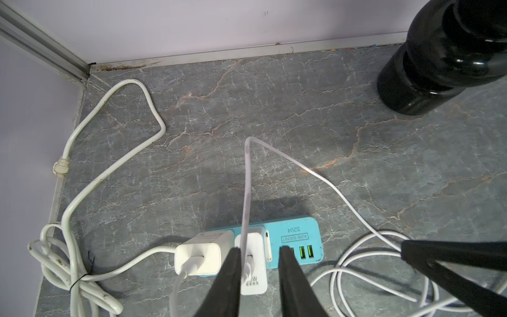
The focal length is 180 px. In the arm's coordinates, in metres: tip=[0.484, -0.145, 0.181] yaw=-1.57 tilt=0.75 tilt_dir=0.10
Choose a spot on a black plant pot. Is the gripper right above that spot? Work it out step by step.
Black plant pot: at (439, 69)
Spot straight below the gripper: (264, 233)
Offset right in the image ≈ 0.189 m
Offset up in the image ≈ 0.156 m
Image right, in the arm's axes = (cos(yaw), sin(yaw)) = (cos(-1.57), sin(-1.57)) = (0.001, -1.000)
Image up, in the arm's axes = (-sin(yaw), cos(yaw)) = (1.000, 0.001)
Move = offset right × image right + offset up × image up = 0.189 × (0.001, -1.000) + 0.156 × (1.000, 0.001) = (0.156, -0.189) m
New position = tip + move = (0.484, -0.145) + (0.156, -0.189) = (0.640, -0.334) m
Length of the move = √(0.156² + (-0.189)²) = 0.245 m
Lined up (within 0.02 m)? 0.245 ≥ 0.02, so no
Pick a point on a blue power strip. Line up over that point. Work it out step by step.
Blue power strip: at (299, 236)
Spot straight below the gripper: (264, 233)
Offset right in the image ≈ 0.041 m
Offset up in the image ≈ -0.007 m
Image right, in the arm's axes = (cos(yaw), sin(yaw)) = (cos(-1.57), sin(-1.57)) = (0.001, -1.000)
Image up, in the arm's axes = (-sin(yaw), cos(yaw)) = (1.000, 0.001)
Move = offset right × image right + offset up × image up = 0.041 × (0.001, -1.000) + (-0.007) × (1.000, 0.001) = (-0.007, -0.041) m
New position = tip + move = (0.484, -0.145) + (-0.007, -0.041) = (0.477, -0.186) m
Length of the move = √((-0.007)² + (-0.041)²) = 0.042 m
Already lined up (within 0.02 m)? 0.042 ≥ 0.02, so no
